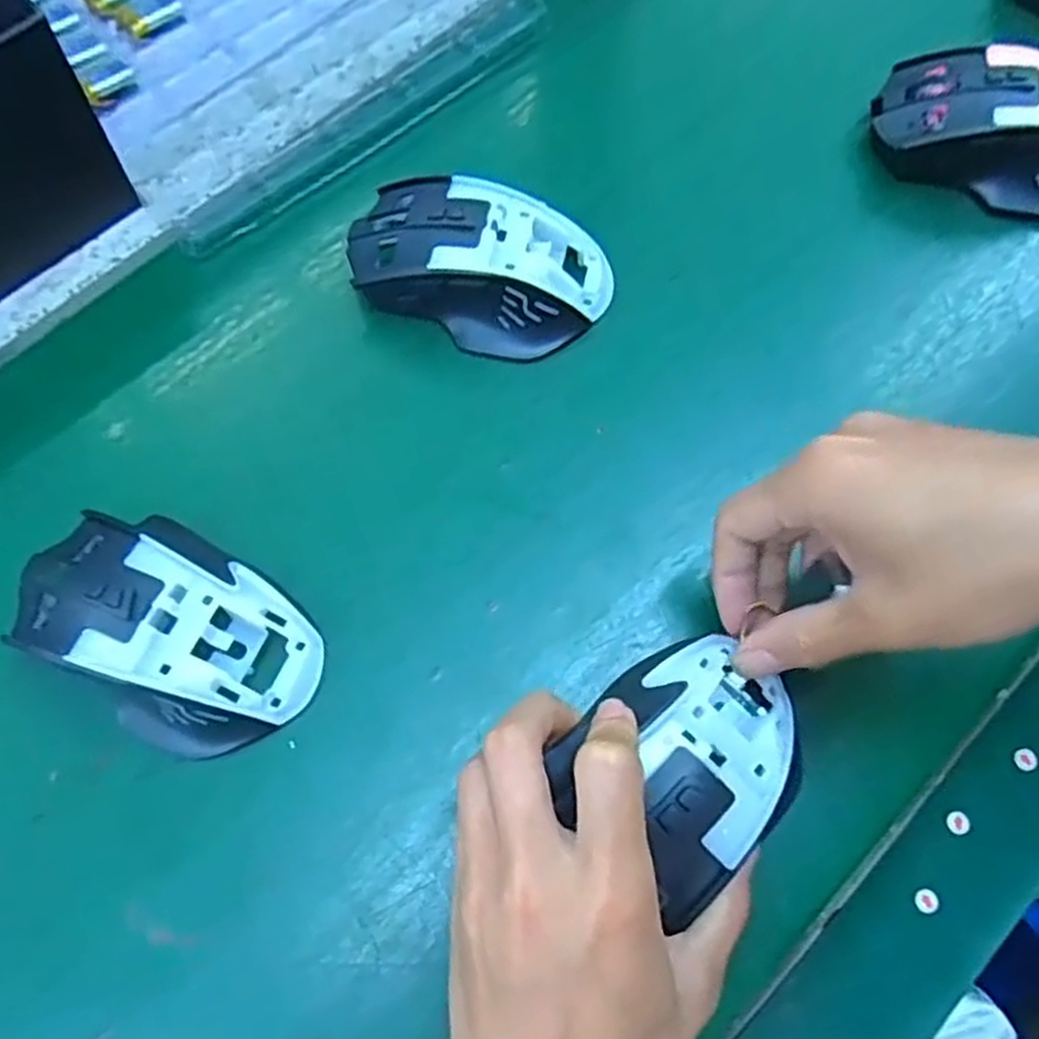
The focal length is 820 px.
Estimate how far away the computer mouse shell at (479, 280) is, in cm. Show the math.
Edge pixels: (368, 211), (600, 320)
Physical span ≈ 11.3 cm
Span in pixels = √((600 - 368)² + (320 - 211)²) = 256 px
Distance from the camera = focal length · physical span / span in pixels = 820 · 11.3 / 256 = 36.2 cm
